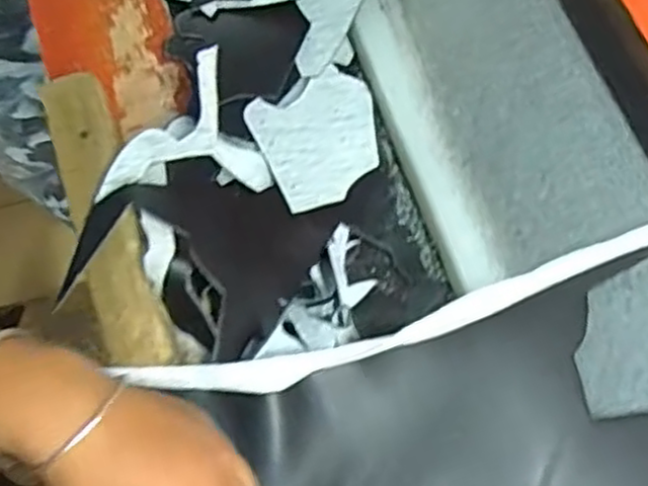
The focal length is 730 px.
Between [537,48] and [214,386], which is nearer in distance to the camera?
[214,386]

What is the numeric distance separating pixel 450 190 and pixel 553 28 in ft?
0.567

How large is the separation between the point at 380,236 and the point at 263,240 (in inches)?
3.44

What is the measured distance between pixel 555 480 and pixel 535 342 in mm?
86

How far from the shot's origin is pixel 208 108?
0.495m

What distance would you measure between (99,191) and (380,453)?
245 mm

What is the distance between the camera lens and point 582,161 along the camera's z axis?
529 mm

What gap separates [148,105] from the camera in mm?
550

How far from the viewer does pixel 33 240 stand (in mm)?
1579

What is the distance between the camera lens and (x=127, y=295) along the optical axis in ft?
1.491

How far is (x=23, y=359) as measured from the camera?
345 mm

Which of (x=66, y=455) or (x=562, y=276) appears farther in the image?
(x=562, y=276)

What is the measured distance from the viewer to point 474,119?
54.2cm

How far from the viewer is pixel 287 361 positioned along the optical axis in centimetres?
44.4

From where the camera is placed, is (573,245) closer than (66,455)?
No

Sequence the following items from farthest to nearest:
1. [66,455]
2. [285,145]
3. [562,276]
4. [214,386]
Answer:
1. [285,145]
2. [562,276]
3. [214,386]
4. [66,455]

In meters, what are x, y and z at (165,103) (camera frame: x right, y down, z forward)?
(-0.120, -0.105, 0.551)

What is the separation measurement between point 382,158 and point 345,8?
0.405 ft

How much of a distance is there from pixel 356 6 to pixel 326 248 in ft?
0.660

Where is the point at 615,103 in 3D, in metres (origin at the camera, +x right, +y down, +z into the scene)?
(0.222, -0.106, 0.552)

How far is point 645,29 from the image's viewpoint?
1.632 ft

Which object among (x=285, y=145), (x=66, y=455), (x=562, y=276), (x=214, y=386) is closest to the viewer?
(x=66, y=455)

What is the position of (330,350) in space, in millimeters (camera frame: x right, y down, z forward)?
(4, 67, 452)
